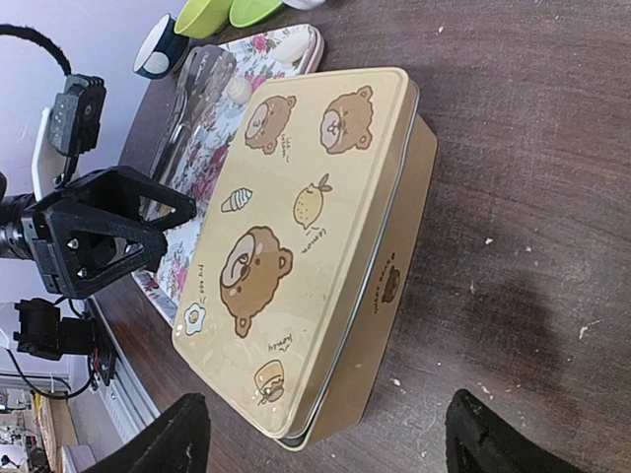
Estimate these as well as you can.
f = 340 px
fingertips to the lid at (288,243) under 15 centimetres?
=> yes
